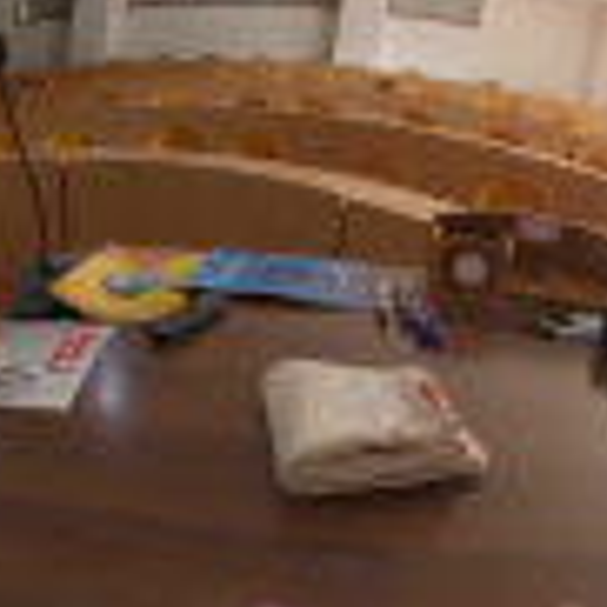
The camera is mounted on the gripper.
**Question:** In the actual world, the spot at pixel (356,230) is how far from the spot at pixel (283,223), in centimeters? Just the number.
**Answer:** 38.7

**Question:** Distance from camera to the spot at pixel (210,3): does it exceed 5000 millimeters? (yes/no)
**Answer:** Yes.

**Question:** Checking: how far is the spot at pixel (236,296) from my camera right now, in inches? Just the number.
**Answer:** 35.5

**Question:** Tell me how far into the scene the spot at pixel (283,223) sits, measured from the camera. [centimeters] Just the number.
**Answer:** 247.8

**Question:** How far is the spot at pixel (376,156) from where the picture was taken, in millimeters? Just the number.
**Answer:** 3075

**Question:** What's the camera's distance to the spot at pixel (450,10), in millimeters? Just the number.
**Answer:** 6522

